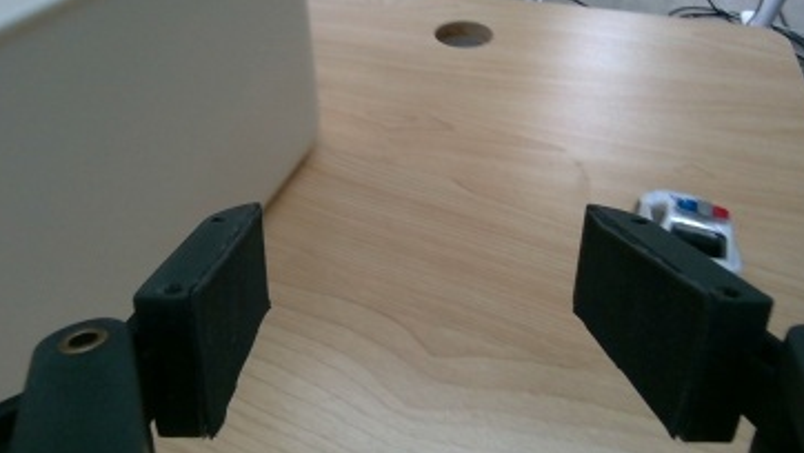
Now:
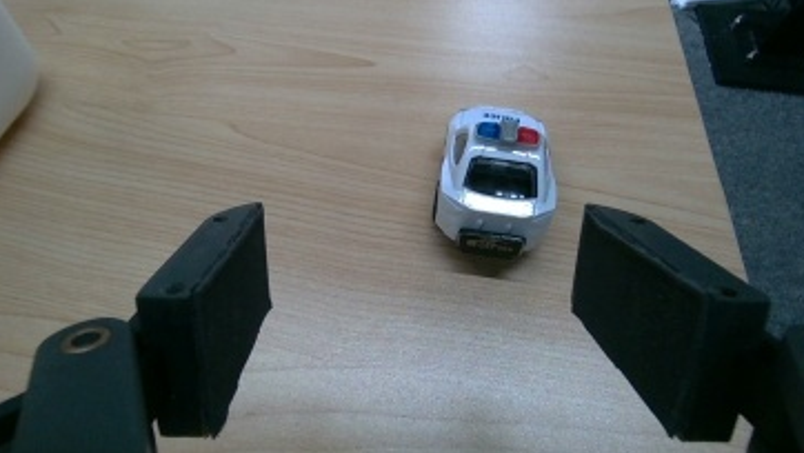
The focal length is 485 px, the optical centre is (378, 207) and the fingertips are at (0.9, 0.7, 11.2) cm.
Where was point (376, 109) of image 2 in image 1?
[570, 184]
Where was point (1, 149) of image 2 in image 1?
[293, 179]
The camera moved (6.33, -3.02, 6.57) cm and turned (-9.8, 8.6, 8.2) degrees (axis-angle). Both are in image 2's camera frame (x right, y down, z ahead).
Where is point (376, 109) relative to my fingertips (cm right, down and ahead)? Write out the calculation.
In image 1: (570, 184)
Lens distortion: small
Corrected for the turn = (570, 184) rotated by (9.8, -8.6, -8.2) degrees = (483, 81)
Shift in x = 483 − 376 = 107 px
Pixels from centre = 483 − 378 = 105 px
Depth = (focal length × move right − pixels from centre × move ahead) ÷ shift = (485 × 6.33 − 105 × 6.57) ÷ 107 = (3070.05 − 689.85) ÷ 107 = 2380.2 ÷ 107 = 22.2 cm
Right of the camera = (x − centre x) × depth ÷ focal length = (376 − 378) × 22.2 ÷ 485 = -0.1 cm
Down from the camera = (y − centre y) × depth ÷ focal length = (109 − 207) × 22.2 ÷ 485 = -4.5 cm
From the fingertips = (right, down, depth) − fingertips = (-0.1, -4.5, 22.2) − (0.9, 0.7, 11.2) = (-1.0, -5.2, 11.0) cm
Between the fingers? no
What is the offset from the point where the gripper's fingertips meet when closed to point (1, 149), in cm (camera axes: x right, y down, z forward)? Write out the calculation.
In image 1: (293, 179)
Lens distortion: small
Corrected for the turn = (293, 179) rotated by (9.8, -8.6, -8.2) degrees = (203, 110)
Shift in x = 203 − 1 = 202 px
Pixels from centre = 203 − 378 = -175 px
Depth = (focal length × move right − pixels from centre × move ahead) ÷ shift = (485 × 6.33 − (-175) × 6.57) ÷ 202 = (3070.05 − (-1149.75)) ÷ 202 = 4219.8 ÷ 202 = 20.9 cm
Right of the camera ≈ -16.5 cm
Down from the camera ≈ -2.5 cm
From the fingertips = (right, down, depth) − fingertips = (-16.5, -2.5, 20.9) − (0.9, 0.7, 11.2) = (-17.4, -3.2, 9.7) cm
Between the fingers? no
